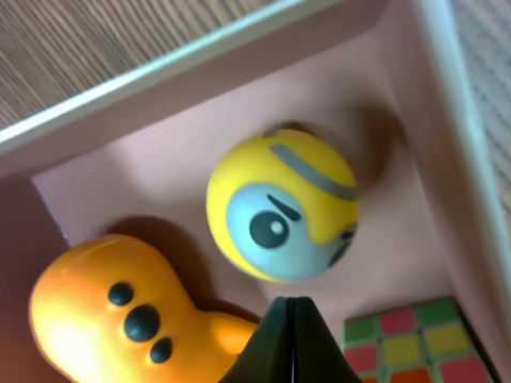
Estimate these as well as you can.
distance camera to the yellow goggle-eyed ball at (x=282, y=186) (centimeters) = 10.9
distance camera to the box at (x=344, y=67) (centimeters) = 14.6
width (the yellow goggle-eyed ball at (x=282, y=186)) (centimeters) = 5.2
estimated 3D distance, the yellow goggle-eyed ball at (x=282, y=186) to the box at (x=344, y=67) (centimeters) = 6.8
